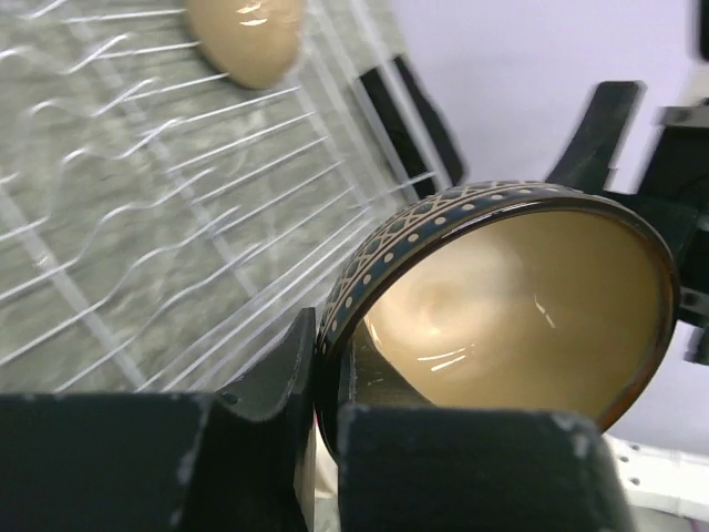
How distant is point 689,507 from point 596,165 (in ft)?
1.286

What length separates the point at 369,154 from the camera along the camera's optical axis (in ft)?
1.849

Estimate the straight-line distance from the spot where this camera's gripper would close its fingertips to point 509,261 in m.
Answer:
0.068

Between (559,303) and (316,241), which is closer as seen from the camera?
(559,303)

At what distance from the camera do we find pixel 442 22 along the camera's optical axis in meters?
0.682

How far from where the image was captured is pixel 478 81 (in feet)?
2.234

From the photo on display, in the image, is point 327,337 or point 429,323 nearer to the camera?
point 327,337

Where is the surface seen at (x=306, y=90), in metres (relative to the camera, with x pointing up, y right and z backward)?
(0.208, -0.054, -0.503)

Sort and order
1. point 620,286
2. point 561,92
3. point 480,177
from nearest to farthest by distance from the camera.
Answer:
point 620,286 < point 561,92 < point 480,177

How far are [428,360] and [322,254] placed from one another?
30.5 centimetres

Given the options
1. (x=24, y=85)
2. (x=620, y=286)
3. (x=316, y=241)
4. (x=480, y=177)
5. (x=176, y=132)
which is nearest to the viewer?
(x=620, y=286)

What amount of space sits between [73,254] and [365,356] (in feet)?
0.900

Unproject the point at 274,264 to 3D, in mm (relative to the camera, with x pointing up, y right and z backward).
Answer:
(4, -75, -415)

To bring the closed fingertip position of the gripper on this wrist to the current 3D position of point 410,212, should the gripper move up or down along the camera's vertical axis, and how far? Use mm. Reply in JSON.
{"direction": "up", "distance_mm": 34}

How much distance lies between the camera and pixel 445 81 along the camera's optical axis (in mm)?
710

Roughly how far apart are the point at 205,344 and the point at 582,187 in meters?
0.287

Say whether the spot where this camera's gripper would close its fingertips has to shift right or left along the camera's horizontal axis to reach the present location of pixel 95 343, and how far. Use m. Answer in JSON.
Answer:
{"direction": "left", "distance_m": 0.168}

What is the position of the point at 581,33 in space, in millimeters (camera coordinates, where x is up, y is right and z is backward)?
(319, 310, -582)

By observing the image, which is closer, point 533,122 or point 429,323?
point 429,323

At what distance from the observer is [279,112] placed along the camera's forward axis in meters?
0.463

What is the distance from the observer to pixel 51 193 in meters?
0.291

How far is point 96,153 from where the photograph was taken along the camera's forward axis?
318 mm

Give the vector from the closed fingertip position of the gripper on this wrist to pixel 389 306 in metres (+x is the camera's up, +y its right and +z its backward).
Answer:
(0.003, 0.020, -0.017)

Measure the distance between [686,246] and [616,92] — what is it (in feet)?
0.266

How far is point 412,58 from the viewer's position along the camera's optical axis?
73.0 centimetres

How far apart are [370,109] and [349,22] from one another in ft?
0.446

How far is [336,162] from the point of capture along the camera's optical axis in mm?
512
